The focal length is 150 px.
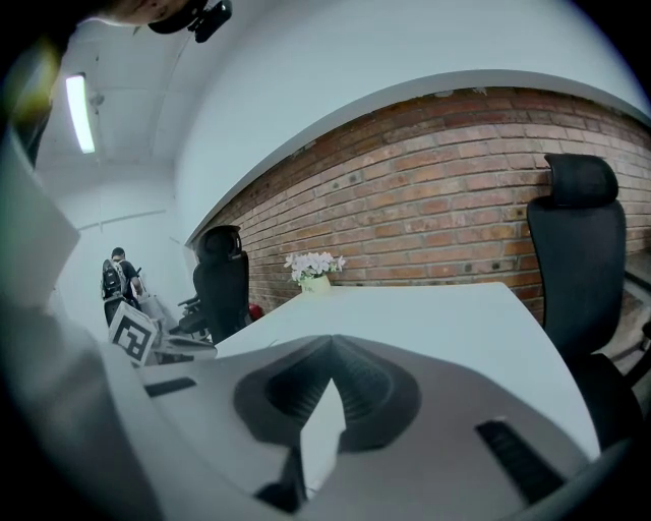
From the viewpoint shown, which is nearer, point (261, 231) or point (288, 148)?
point (288, 148)

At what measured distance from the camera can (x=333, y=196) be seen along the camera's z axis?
26.11 inches

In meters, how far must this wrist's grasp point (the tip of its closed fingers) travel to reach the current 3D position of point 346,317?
0.362

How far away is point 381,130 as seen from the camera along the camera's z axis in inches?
18.92

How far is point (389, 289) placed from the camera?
560mm

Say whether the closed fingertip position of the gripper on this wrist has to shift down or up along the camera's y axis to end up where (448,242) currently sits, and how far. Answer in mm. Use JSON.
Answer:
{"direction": "up", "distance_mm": 111}

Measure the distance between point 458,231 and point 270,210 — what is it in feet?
3.167

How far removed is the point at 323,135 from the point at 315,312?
30.08 inches

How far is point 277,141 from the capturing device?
0.577 meters

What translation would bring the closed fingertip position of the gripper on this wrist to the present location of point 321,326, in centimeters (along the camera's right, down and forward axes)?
(-1.8, 14.4, 31.8)

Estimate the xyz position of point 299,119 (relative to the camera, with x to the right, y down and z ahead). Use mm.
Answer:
(-127, -571, 494)

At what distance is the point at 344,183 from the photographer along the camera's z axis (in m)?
0.621

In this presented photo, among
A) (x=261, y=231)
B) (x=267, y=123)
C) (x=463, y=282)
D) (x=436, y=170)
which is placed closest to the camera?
(x=436, y=170)

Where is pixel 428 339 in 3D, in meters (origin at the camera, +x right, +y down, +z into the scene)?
(0.211, 0.173, 0.274)

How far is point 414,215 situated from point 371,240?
0.196 m

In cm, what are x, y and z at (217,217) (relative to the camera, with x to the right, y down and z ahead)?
(-117.4, -43.0, 135.0)

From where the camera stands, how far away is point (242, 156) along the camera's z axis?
723mm

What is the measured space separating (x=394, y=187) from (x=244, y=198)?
1028 mm

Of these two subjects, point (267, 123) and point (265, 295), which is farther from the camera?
point (265, 295)

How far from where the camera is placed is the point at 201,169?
3.577 ft

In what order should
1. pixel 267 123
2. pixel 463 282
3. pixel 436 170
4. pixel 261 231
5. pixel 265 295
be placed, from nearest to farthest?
pixel 436 170 → pixel 463 282 → pixel 267 123 → pixel 261 231 → pixel 265 295

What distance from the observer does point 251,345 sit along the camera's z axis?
373 mm

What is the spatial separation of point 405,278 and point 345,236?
0.313 metres

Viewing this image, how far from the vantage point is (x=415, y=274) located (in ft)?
1.840

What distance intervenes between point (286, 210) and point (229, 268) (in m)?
0.438

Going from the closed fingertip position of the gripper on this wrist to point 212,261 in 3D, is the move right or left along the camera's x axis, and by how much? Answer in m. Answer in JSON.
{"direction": "left", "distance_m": 0.538}

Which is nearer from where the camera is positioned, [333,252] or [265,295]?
[333,252]
